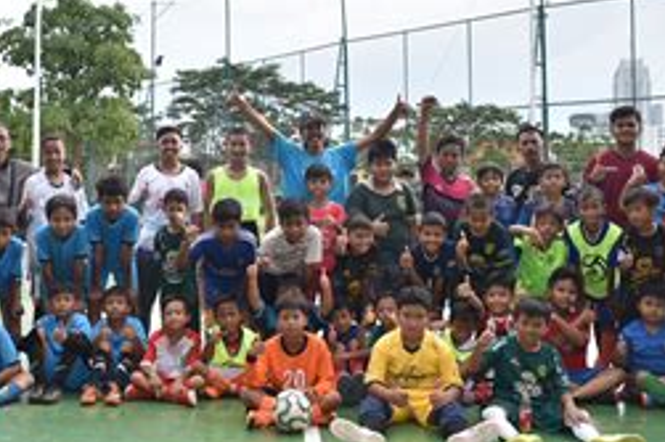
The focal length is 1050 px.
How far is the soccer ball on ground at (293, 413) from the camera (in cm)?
563.7
